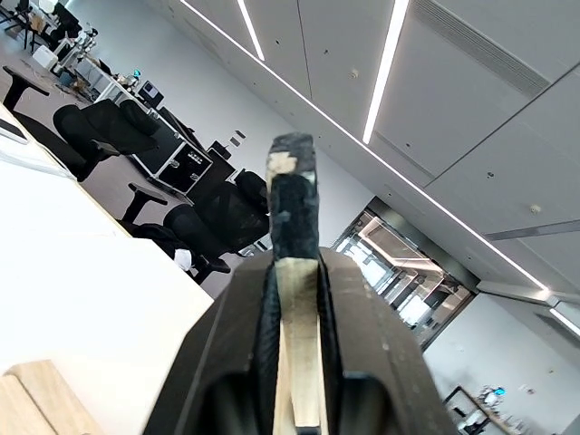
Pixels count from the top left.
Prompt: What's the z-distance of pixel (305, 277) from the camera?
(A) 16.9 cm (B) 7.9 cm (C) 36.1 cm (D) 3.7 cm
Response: B

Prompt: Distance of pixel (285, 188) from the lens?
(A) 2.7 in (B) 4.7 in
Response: A

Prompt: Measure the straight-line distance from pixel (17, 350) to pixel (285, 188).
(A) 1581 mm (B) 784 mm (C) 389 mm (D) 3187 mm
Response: C

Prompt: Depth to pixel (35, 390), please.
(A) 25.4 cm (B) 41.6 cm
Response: A

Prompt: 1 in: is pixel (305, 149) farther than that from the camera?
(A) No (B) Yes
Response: B

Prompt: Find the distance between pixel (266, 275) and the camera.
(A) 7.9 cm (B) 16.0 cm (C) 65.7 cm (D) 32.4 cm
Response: A

